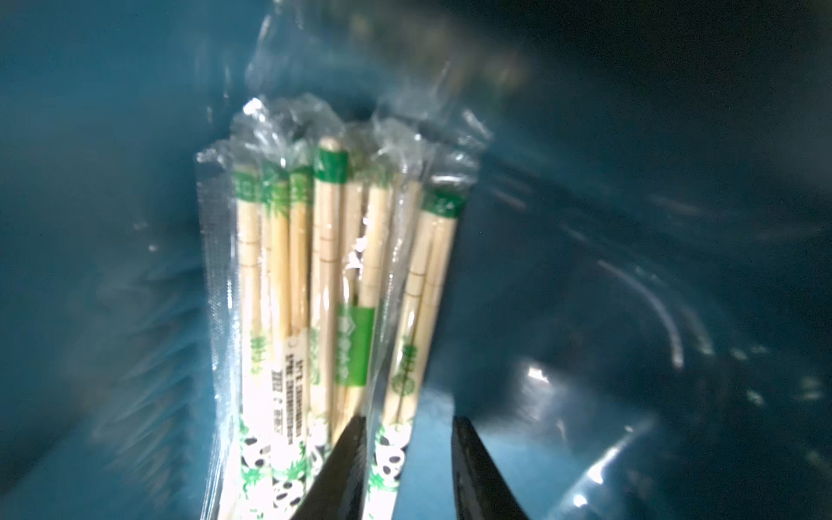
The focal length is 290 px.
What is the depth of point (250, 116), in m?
0.073
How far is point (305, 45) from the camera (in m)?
0.067
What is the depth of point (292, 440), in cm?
9.7
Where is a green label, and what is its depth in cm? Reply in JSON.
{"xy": [353, 316], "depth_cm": 8.4}
